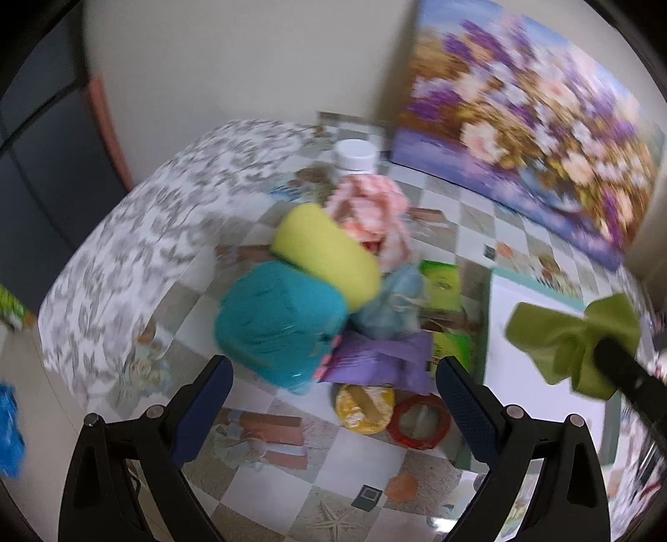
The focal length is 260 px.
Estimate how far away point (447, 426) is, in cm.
18.8
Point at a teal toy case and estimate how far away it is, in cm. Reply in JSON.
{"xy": [279, 325], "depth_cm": 16.3}
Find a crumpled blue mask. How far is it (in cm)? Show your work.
Pixel: (392, 304)
Opposite edges: (380, 290), (419, 323)
Size in the image = sqrt((419 - 380)**2 + (323 - 290)**2) = 51 px
True size ~ 4.8 cm
Depth = focal length * true size / size in the image = 260 * 4.8 / 51 = 24.5 cm
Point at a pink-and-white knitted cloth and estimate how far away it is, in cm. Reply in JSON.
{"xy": [371, 209], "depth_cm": 24.5}
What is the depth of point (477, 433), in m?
0.07
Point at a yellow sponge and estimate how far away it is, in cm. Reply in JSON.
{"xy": [329, 259], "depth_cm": 19.3}
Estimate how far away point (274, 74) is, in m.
0.45
